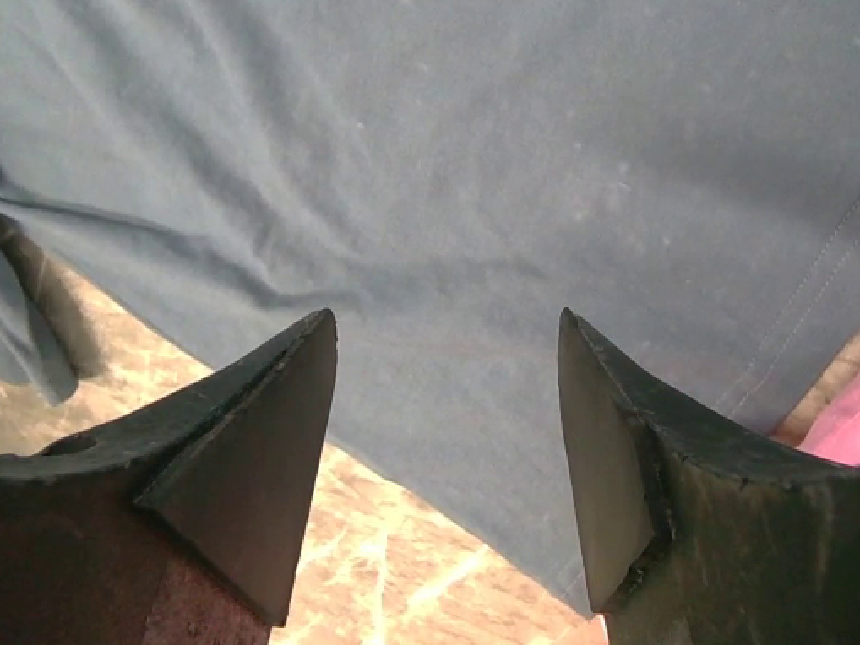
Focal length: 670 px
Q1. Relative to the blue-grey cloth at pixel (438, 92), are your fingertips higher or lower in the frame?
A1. lower

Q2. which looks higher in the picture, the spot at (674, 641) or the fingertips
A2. the fingertips

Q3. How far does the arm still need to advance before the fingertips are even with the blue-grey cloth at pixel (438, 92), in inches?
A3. 4.0 inches

